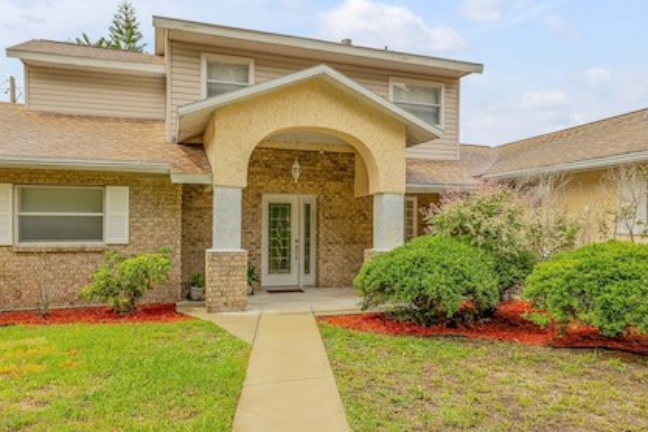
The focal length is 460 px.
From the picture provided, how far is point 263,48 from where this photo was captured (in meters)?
11.9

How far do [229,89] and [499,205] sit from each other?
23.8ft

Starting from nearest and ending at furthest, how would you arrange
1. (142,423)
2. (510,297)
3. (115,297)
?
(142,423), (115,297), (510,297)

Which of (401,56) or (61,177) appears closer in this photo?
(61,177)

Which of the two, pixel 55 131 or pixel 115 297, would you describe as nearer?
pixel 115 297

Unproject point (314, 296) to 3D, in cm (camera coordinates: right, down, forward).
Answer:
(-25, 202, 1137)

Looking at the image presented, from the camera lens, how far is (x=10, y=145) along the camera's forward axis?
9206 millimetres

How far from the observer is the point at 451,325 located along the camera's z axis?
841 cm

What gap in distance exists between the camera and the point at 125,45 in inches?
1404

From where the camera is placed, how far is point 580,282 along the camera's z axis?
22.0ft

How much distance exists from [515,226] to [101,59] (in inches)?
423

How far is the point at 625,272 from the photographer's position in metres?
6.55

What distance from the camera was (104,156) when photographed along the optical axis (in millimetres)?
9435

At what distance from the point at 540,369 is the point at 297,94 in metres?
6.80

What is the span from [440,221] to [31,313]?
860cm

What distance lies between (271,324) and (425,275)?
2888mm

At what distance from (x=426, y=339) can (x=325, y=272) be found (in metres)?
5.65

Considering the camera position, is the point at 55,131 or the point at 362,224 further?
the point at 362,224

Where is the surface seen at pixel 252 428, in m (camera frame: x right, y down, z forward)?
(-0.66, 1.93, 4.06)

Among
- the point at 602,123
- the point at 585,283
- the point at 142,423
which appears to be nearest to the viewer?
the point at 142,423

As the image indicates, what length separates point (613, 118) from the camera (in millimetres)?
12213

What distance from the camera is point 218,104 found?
355 inches

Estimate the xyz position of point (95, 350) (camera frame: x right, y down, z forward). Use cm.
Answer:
(-328, 193, 636)
